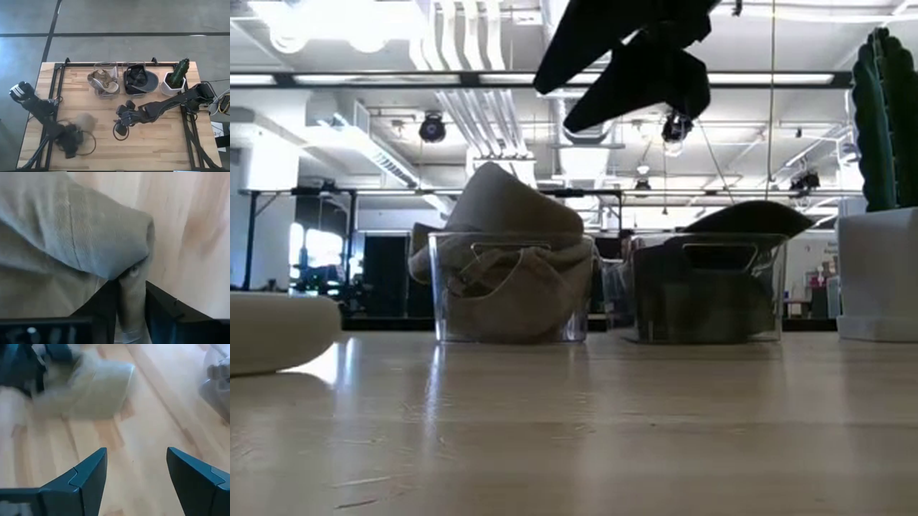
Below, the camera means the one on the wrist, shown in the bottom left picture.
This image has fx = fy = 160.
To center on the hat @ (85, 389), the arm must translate left.
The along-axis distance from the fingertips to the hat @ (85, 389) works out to 21.7cm.
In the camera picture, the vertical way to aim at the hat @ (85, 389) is up.
